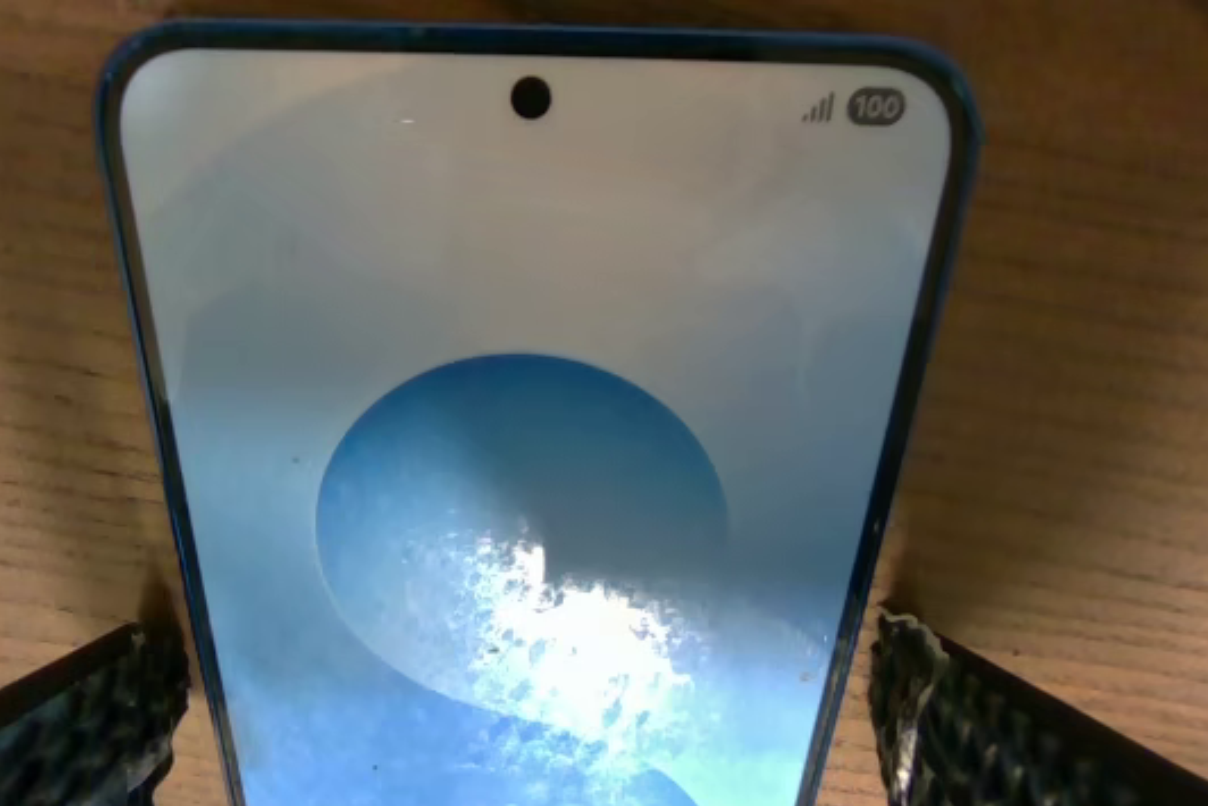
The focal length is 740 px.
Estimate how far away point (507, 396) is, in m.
0.076
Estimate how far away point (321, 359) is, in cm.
7.6
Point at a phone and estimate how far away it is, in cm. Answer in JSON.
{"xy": [539, 259], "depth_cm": 7.1}
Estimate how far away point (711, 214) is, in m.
0.070
